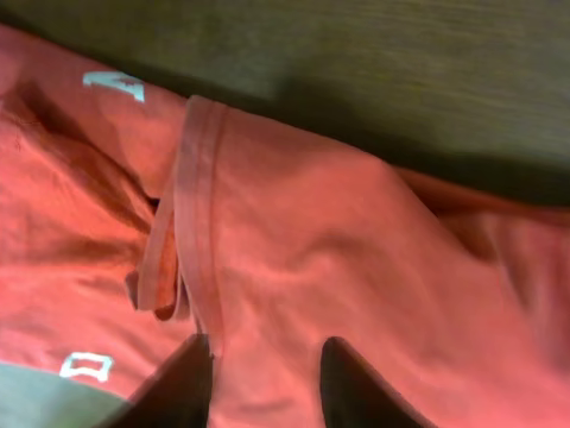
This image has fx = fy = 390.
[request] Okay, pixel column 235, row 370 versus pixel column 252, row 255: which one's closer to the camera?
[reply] Pixel column 252, row 255
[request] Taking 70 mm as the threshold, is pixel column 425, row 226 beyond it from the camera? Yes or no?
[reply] Yes
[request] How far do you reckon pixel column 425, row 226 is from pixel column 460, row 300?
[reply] 33 mm
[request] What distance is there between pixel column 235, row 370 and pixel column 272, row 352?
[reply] 29 mm
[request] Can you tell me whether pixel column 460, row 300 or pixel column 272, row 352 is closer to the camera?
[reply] Pixel column 460, row 300
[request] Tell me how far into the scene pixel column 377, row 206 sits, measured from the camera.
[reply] 152 mm
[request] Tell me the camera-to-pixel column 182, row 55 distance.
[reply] 203 mm
